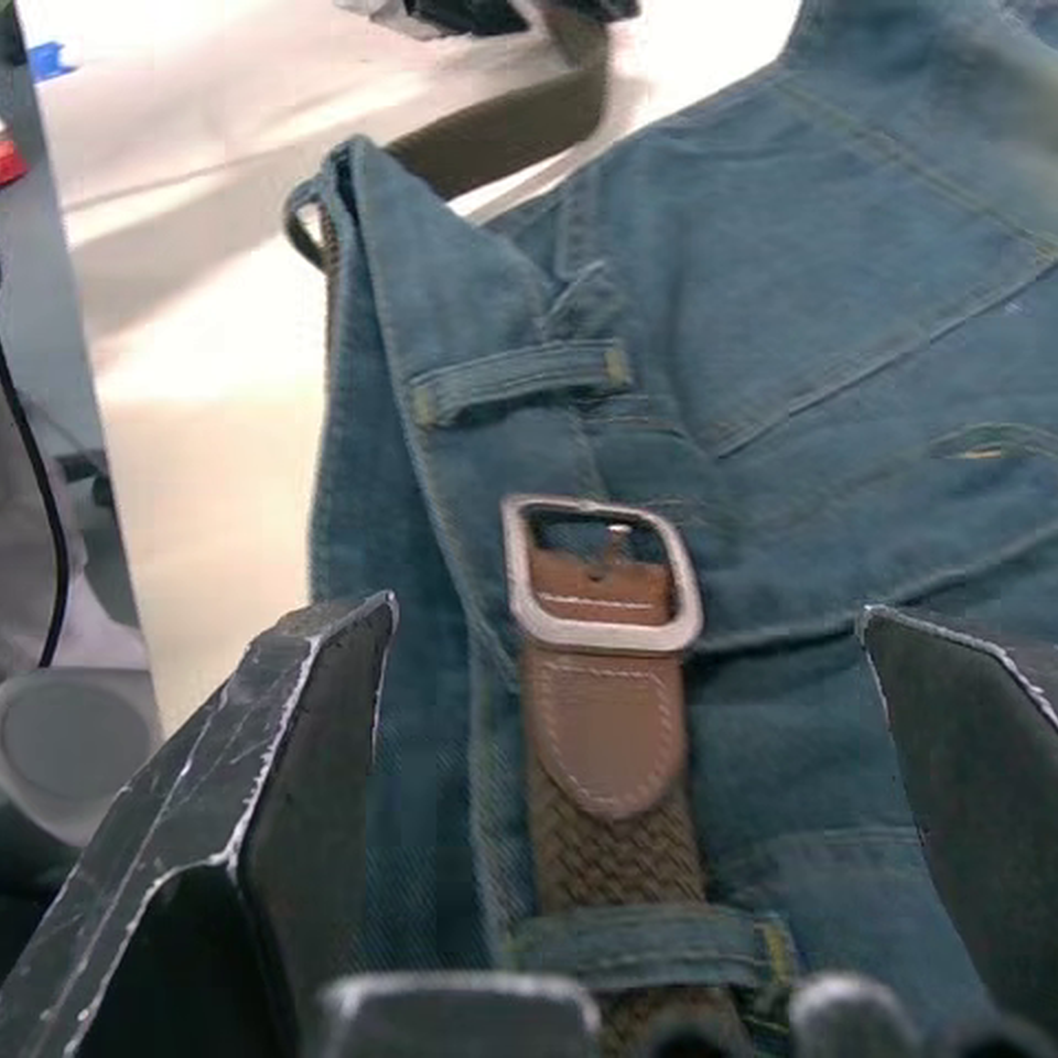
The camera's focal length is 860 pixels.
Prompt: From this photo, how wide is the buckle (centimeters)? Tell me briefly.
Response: To grasp the buckle, the gripper must open about 4.1 centimeters.

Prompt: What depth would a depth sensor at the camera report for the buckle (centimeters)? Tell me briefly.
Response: The z-distance from the camera to the buckle is 16.5 centimeters.

